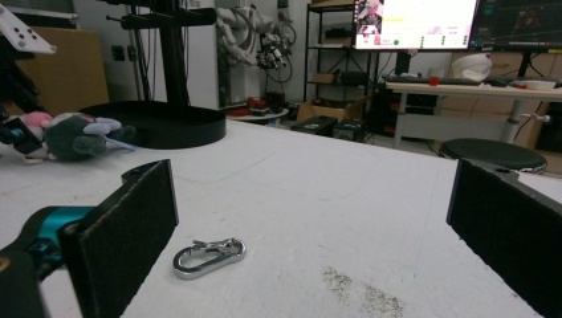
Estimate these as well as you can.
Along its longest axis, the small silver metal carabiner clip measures 4.6 centimetres.
